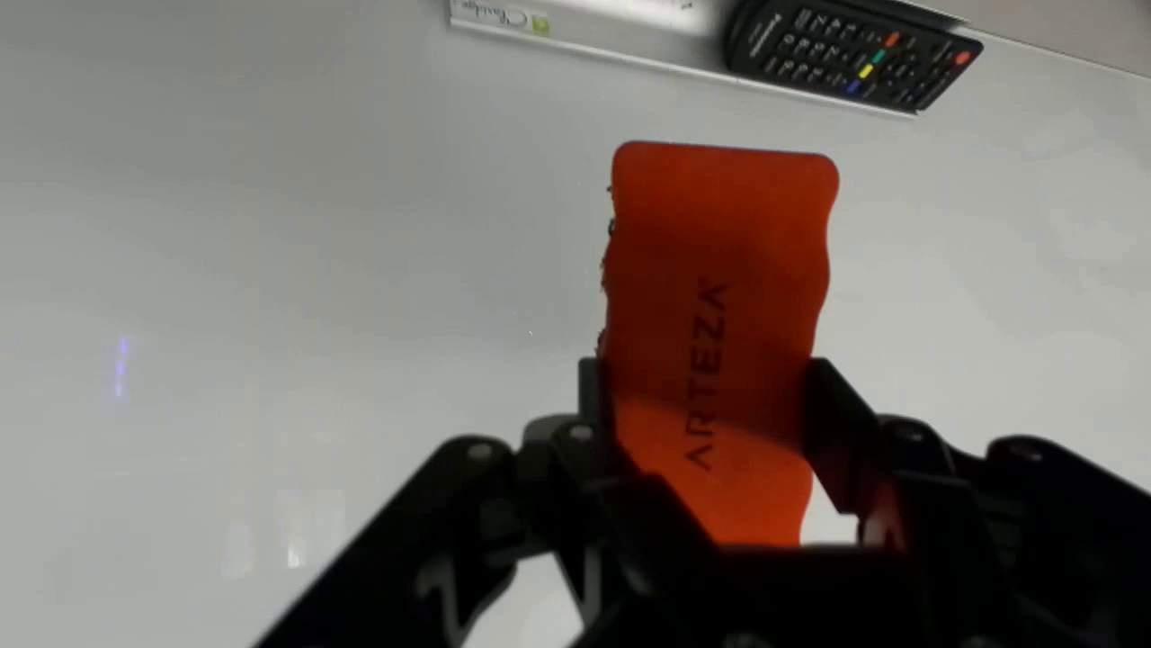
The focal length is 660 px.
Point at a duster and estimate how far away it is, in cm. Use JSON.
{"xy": [719, 226], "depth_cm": 14.9}
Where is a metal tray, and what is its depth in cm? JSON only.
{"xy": [611, 35], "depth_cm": 34.4}
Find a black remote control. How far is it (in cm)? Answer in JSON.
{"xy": [850, 54], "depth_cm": 37.5}
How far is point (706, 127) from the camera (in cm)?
38.0
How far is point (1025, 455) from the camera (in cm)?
11.6
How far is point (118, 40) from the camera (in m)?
0.266
